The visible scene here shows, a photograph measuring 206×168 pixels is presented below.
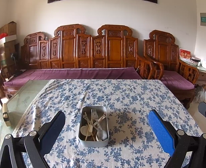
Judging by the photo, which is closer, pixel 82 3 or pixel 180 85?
pixel 180 85

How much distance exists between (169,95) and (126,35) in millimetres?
1090

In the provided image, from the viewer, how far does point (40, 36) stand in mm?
1381

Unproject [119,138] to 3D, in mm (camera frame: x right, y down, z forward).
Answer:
(71, 240, 408)

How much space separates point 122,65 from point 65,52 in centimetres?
89.0

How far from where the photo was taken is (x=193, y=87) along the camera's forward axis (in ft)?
3.167

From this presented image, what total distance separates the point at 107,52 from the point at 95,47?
19.6 centimetres

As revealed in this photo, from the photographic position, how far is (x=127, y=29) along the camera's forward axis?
1344mm

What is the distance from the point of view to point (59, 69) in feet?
4.844

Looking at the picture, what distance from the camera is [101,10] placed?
125.9cm

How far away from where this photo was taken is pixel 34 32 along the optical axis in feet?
4.490

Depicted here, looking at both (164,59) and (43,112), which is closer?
(43,112)

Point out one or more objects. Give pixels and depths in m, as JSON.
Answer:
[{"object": "armchair", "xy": [171, 61], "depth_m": 1.443}, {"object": "rectangular metal tin", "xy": [93, 142], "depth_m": 0.343}, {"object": "metal spoon", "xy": [102, 134], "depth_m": 0.411}, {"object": "carved wooden sofa", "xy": [80, 52], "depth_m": 1.462}, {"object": "blue-flowered tablecloth", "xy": [124, 95], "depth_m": 0.701}]

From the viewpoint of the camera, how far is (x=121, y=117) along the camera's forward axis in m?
0.523

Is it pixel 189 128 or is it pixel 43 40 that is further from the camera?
pixel 43 40

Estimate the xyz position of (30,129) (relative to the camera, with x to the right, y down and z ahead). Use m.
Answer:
(-0.385, 0.237, 0.404)

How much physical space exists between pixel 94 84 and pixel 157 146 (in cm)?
64.3

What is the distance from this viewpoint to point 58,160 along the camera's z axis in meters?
0.295
